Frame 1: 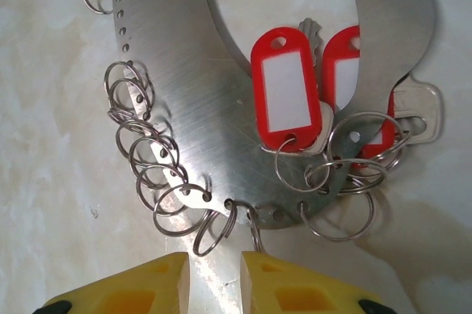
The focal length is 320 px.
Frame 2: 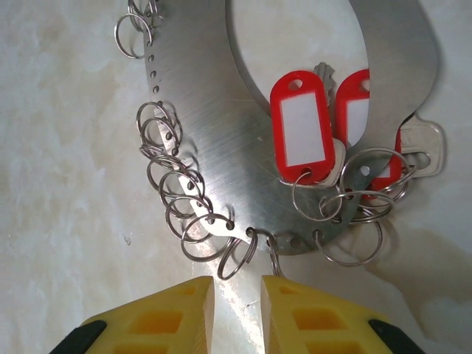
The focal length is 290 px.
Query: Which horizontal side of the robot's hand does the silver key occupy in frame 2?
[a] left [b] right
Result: b
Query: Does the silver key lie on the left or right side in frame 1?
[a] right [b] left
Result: a
